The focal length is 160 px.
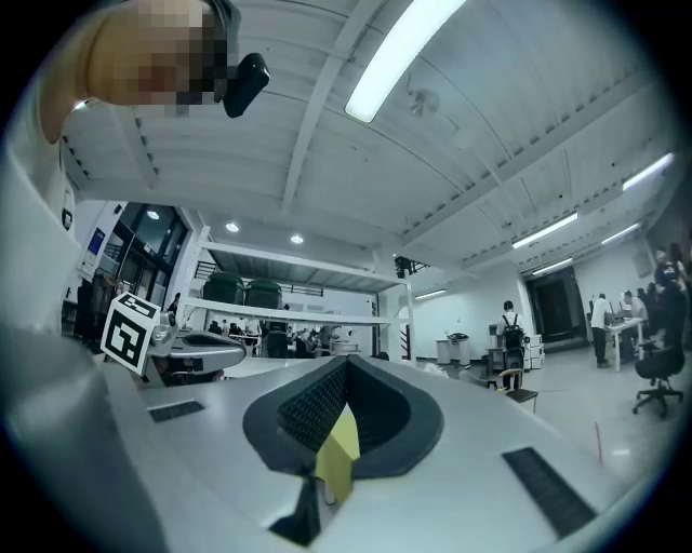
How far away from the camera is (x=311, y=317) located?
117.1 cm

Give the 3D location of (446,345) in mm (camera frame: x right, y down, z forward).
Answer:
(2939, 2069, 4218)

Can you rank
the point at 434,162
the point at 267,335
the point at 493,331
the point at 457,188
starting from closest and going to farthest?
the point at 434,162, the point at 457,188, the point at 267,335, the point at 493,331

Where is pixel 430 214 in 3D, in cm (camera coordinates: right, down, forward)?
(121.0, -88.9, 213.2)

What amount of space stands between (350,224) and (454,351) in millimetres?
4579

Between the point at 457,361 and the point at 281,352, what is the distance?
473.3cm

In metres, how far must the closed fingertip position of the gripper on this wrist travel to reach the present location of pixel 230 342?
0.213

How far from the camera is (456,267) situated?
10.852 ft

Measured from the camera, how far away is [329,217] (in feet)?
7.141

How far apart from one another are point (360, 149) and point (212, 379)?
1808mm

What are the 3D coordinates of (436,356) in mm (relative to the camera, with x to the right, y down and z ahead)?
(2876, 2630, 4579)

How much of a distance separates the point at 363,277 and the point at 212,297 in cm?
125.5

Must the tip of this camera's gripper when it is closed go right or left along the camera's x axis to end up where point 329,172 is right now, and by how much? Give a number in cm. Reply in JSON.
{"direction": "left", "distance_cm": 18.6}

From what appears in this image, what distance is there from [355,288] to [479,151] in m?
2.082

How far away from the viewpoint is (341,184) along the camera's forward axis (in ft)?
5.705

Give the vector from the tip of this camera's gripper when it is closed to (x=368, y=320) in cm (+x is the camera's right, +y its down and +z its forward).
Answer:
(18.7, 33.0, 126.1)

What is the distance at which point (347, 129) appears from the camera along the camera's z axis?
1134 mm

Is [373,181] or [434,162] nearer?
[434,162]

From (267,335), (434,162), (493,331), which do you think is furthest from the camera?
(493,331)

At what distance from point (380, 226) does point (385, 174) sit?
0.941 metres

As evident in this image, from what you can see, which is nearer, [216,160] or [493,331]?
[216,160]

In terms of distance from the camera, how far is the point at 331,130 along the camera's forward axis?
1141 millimetres

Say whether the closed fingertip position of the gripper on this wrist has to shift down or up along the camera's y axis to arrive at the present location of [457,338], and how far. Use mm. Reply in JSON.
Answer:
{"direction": "down", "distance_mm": 1692}

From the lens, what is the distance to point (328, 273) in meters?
1.546

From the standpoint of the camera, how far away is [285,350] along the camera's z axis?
2194mm

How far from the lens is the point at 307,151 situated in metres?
1.335

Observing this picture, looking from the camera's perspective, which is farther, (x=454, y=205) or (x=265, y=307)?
(x=454, y=205)
